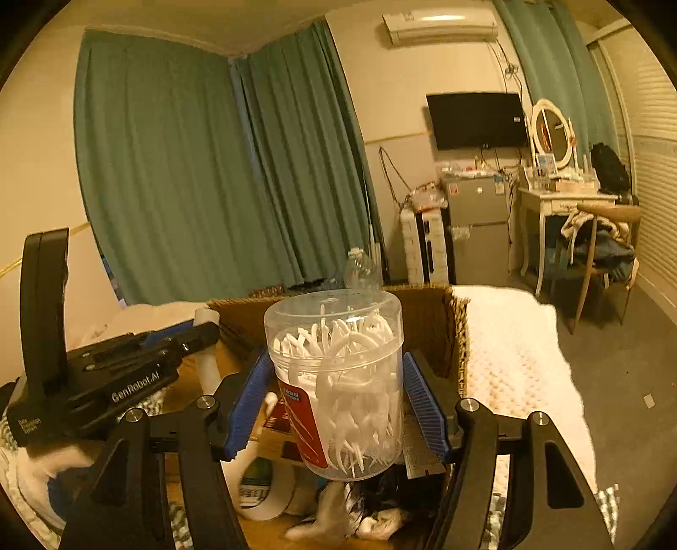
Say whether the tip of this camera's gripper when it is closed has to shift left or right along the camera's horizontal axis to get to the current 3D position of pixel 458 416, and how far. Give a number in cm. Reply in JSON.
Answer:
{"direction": "right", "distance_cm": 3.8}

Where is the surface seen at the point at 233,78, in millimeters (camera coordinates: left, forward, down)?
(932, 1639, -1822)

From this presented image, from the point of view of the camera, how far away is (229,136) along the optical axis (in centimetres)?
168.8

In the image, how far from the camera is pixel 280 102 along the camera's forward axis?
5.816 feet

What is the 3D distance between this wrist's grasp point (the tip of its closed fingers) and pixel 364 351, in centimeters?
4.1

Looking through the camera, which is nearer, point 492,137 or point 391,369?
point 391,369

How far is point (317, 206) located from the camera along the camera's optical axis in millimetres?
2136

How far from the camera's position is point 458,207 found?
1.406 metres

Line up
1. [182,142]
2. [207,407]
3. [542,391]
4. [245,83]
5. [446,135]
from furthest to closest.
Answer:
[245,83], [446,135], [182,142], [542,391], [207,407]

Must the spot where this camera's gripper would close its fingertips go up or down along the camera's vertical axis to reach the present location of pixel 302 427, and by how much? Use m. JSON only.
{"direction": "down", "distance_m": 0.024}

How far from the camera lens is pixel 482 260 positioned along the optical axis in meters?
1.500

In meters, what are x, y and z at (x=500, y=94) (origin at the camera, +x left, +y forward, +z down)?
(-1.137, 1.201, -1.323)

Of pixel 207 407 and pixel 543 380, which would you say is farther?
pixel 543 380

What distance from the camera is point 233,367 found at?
0.997ft

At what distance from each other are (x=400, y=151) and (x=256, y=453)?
1.959 meters

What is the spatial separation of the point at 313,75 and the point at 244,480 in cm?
234.6

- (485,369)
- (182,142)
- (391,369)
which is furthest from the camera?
(182,142)

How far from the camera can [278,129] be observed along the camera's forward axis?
6.244ft

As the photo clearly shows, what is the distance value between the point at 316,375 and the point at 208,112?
2105 mm

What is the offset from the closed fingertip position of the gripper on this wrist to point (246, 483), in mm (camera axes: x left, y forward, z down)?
(90, 56, 157)

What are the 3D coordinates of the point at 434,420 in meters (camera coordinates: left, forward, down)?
(-0.032, 0.075, 0.046)

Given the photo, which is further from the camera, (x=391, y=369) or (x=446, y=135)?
(x=446, y=135)

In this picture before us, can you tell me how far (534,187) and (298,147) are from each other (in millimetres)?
1819

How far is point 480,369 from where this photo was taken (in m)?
0.279

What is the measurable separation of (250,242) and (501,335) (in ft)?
6.305

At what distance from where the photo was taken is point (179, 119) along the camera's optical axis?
47.00 inches

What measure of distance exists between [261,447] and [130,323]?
0.825m
